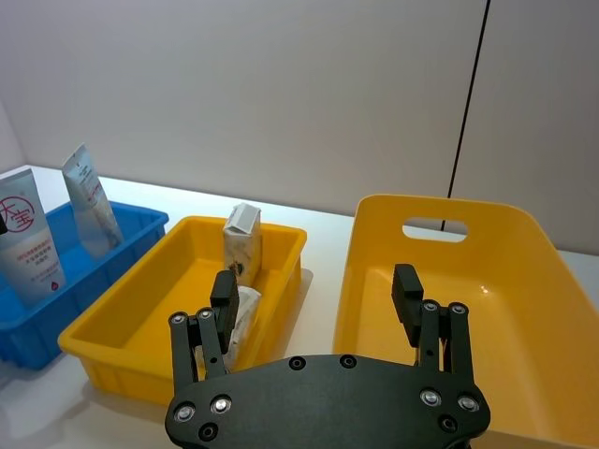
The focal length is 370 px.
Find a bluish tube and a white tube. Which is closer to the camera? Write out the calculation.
Bluish tube: at (89, 200), depth ≈ 44.4 cm
White tube: at (27, 245), depth ≈ 38.4 cm
Depths: 38.4 < 44.4
Answer: white tube
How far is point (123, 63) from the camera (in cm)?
64.4
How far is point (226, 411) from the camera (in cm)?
10.7
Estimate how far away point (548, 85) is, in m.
0.464
